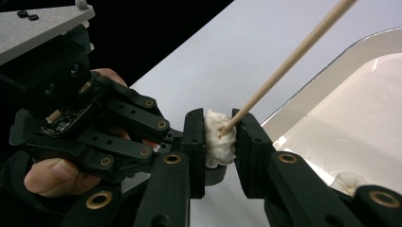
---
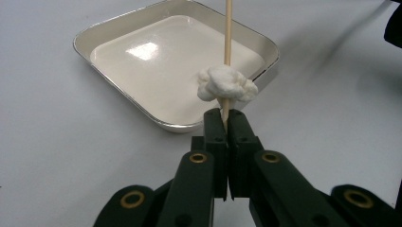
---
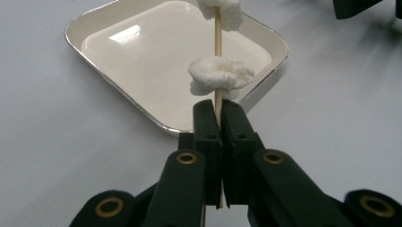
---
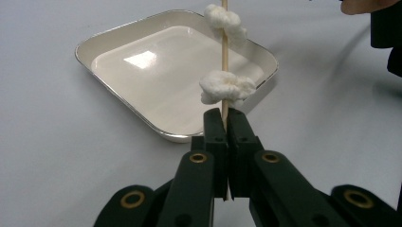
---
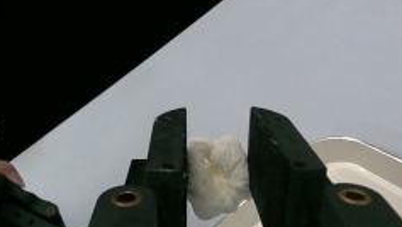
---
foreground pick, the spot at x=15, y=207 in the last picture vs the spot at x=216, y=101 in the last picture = spot at x=15, y=207 in the last picture
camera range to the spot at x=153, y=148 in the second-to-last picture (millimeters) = 147
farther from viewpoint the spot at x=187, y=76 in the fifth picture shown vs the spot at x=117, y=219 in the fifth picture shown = spot at x=187, y=76 in the fifth picture shown
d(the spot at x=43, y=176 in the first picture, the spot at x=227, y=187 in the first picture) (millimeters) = 127
